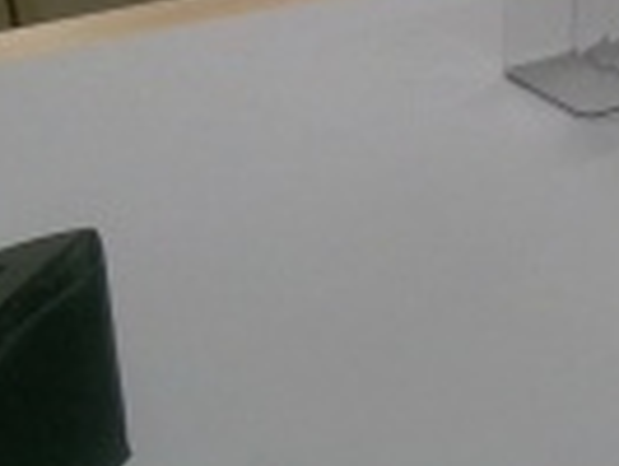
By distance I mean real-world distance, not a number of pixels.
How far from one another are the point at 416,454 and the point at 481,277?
7.6 cm

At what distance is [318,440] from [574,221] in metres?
0.125

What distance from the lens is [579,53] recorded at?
14.86 inches

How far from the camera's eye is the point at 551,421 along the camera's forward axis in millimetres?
246

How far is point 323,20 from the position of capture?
49.1 centimetres

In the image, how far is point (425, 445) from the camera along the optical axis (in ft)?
0.799

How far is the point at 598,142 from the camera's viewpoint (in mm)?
369

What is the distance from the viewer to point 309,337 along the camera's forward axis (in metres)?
0.283

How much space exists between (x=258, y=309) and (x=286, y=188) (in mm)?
69

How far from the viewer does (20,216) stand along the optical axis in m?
0.349

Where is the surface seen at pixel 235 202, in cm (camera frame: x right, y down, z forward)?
(-2.3, -1.0, 34.8)

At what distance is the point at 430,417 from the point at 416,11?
28.9cm

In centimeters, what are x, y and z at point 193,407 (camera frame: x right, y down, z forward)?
(-2.7, 4.3, 26.2)

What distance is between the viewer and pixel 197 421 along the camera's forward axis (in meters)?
0.258

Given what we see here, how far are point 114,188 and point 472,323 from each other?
0.142 m

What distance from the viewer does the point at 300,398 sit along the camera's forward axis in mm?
262

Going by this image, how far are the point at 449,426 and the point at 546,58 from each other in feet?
0.651

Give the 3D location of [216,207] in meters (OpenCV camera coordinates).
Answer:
(-0.029, -0.009, 0.347)
